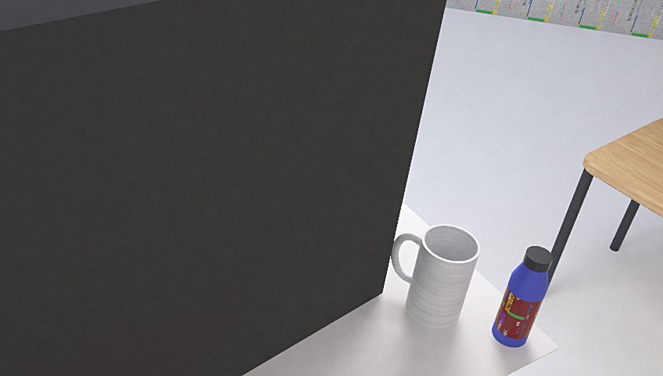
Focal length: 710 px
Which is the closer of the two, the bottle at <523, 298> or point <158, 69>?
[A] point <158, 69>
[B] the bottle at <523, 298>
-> A
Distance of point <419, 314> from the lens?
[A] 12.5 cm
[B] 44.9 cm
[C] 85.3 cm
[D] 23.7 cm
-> C
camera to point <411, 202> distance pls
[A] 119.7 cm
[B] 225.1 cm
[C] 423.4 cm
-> B
